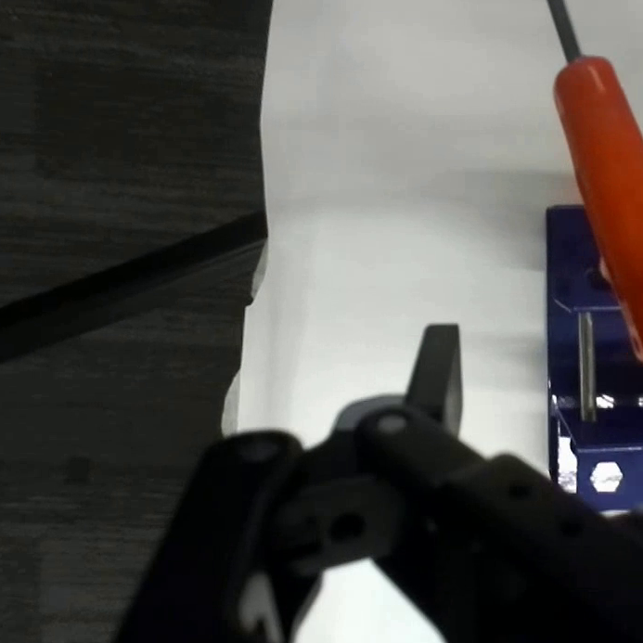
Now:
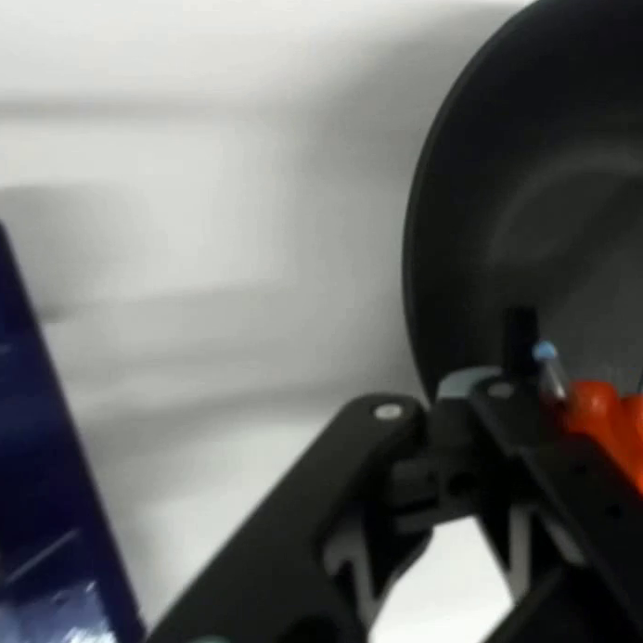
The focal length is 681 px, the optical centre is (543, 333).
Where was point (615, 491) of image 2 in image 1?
on the gripper
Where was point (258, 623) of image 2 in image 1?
on the gripper
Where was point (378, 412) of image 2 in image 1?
on the gripper
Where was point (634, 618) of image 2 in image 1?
on the gripper
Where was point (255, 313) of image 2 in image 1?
out of view
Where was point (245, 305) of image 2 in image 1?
out of view
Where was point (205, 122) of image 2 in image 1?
out of view
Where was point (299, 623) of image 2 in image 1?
on the gripper
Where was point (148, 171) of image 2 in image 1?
out of view
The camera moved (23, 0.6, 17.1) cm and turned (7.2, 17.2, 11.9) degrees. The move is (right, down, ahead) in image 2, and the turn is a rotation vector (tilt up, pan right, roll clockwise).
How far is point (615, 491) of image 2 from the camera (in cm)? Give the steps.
Match in image 1: it moves with the camera, so can't triangulate
Depth ~ 8.7 cm
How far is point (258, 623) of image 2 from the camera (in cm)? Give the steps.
Match in image 1: it moves with the camera, so can't triangulate
Depth ~ 7.3 cm
